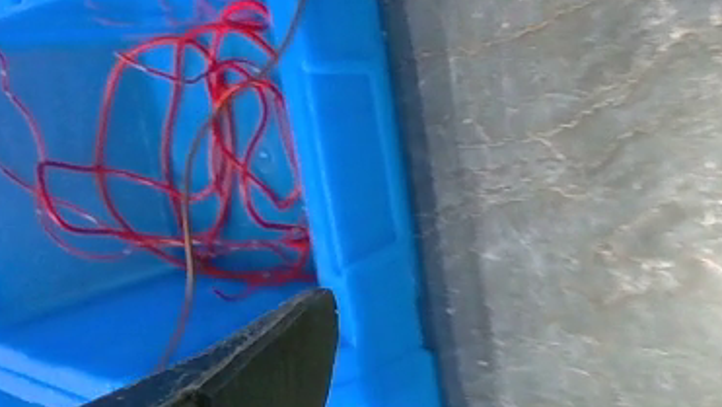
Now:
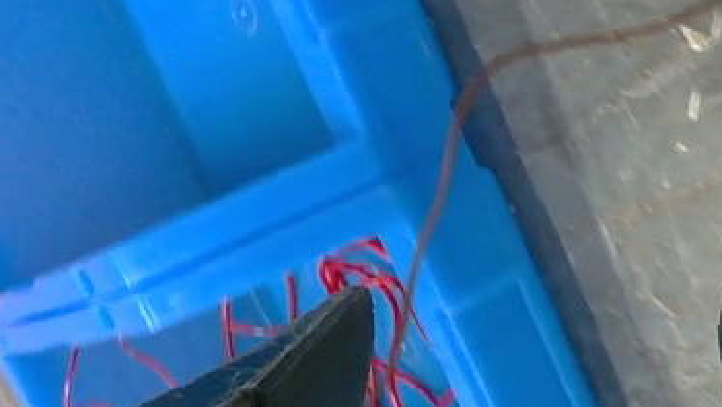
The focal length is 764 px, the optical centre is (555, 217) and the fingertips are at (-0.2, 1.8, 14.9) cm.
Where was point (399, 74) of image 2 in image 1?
out of view
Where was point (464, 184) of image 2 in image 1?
out of view
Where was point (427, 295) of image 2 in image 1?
[293, 55]
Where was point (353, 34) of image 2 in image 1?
out of view
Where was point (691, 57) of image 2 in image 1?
out of view
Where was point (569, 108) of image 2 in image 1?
out of view
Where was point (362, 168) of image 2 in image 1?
out of view
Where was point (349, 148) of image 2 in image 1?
out of view
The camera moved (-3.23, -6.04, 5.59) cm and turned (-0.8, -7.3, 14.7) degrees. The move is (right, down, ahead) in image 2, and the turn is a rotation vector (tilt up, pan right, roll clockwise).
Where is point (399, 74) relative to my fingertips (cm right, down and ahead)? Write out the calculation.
In image 1: out of view, so can't triangulate
Depth by eye ≈ 20.9 cm
Right of the camera = (x - centre x) · depth / focal length = (399 - 555) · 20.9 / 764 = -4.3 cm
Down from the camera = (y - centre y) · depth / focal length = (74 - 217) · 20.9 / 764 = -3.9 cm
From the fingertips = (right, down, depth) - fingertips = (-4.3, -3.9, 20.9) - (-0.2, 1.8, 14.9) = (-4.1, -5.7, 6.0) cm
Is that point where the fingertips would close? no
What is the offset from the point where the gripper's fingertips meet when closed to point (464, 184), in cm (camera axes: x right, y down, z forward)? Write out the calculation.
In image 1: out of view, so can't triangulate
Depth by eye ≈ 22.0 cm
Right of the camera = (x - centre x) · depth / focal length = (464 - 555) · 22.0 / 764 = -2.6 cm
Down from the camera = (y - centre y) · depth / focal length = (184 - 217) · 22.0 / 764 = -1.0 cm
From the fingertips = (right, down, depth) - fingertips = (-2.6, -1.0, 22.0) - (-0.2, 1.8, 14.9) = (-2.4, -2.8, 7.1) cm
Is that point where the fingertips would close? no
